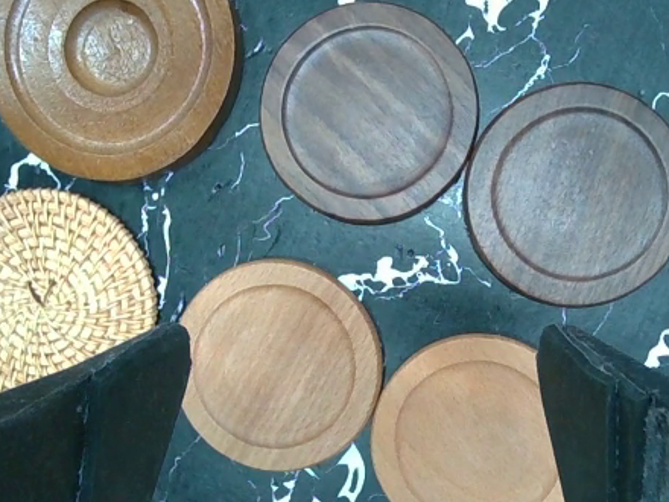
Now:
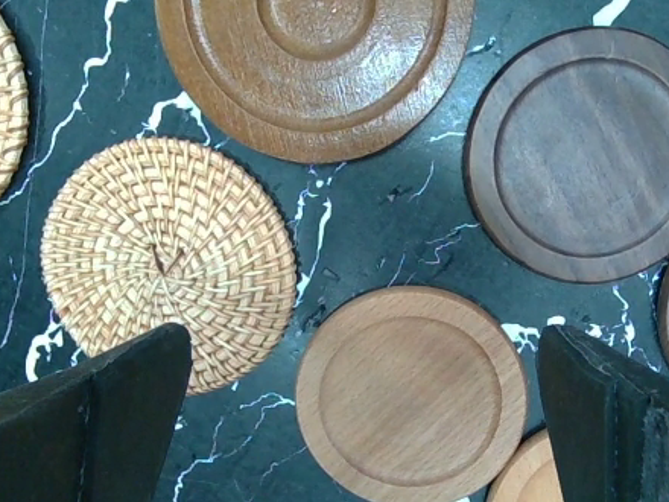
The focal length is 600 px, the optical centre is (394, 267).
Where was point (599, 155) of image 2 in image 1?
[371, 107]
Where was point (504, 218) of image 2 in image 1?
[306, 181]
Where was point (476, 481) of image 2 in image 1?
[352, 426]
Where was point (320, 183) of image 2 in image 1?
[155, 195]
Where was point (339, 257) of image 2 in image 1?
[187, 254]
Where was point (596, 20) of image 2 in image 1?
[340, 2]
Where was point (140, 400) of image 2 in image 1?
on the gripper
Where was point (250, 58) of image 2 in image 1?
[71, 107]
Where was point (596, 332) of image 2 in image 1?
[423, 262]
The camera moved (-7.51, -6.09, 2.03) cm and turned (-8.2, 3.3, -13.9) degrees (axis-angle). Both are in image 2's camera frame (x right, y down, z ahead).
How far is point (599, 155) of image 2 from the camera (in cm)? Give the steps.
Match in image 1: (371, 107)
Lens distortion: small
Without the rotation = (371, 107) rotated by (8.2, -3.3, 13.9) degrees = (387, 6)
Parallax in x = 387 - 599 = -212 px
Pixels from centre = 387 - 394 = -7 px
Depth = (focal length × move right - pixels from centre × move ahead) / parallax = (600 × (-7.51) - (-7) × 2.03) / (-212) = (-4506 - (-14.21)) / (-212) = -4491.79 / (-212) = 21.2 cm
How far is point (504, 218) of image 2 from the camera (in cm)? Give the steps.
Match in image 1: (306, 181)
Lens distortion: small
Without the rotation = (306, 181) rotated by (8.2, -3.3, 13.9) degrees = (302, 66)
Parallax in x = 302 - 504 = -202 px
Pixels from centre = 302 - 394 = -92 px
Depth = (focal length × move right - pixels from centre × move ahead) / parallax = (600 × (-7.51) - (-92) × 2.03) / (-202) = (-4506 - (-186.76)) / (-202) = -4319.24 / (-202) = 21.4 cm
